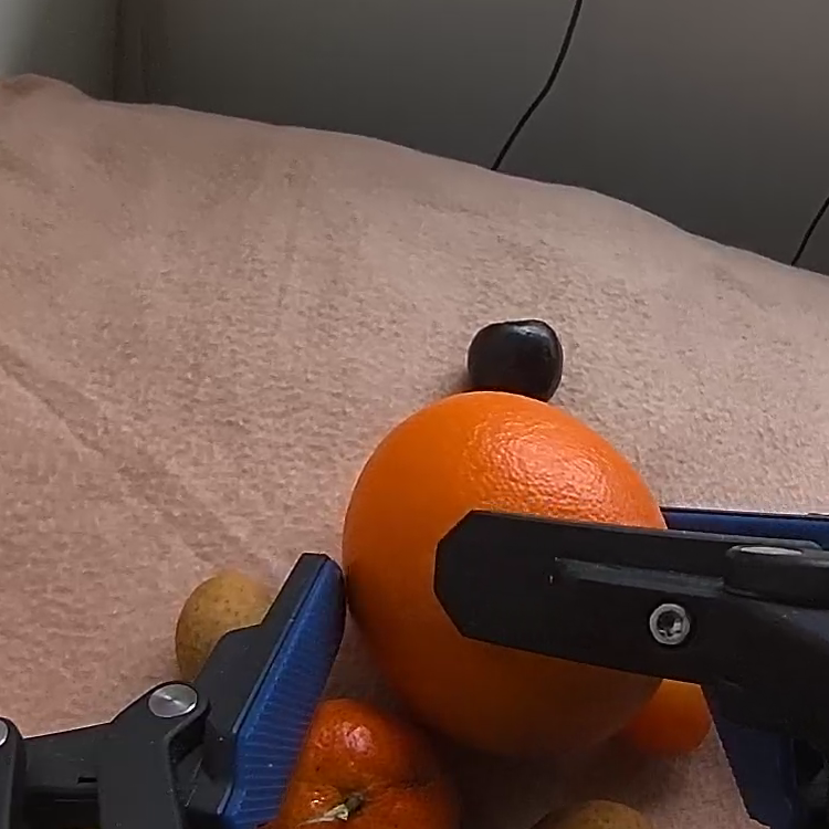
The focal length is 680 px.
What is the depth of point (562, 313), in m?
0.23
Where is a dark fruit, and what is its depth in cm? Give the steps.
Pixel: (516, 356)
Opposite edges: (469, 348), (562, 363)
Apparent span = sqrt((562 - 469)**2 + (363 - 348)**2) = 94 px
Actual span ~ 2.6 cm
Distance = focal length * actual span / apparent span = 680 * 2.6 / 94 = 18.8 cm
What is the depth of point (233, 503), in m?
0.15
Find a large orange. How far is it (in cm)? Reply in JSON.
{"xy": [473, 450], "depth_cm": 11.7}
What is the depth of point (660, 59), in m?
0.37
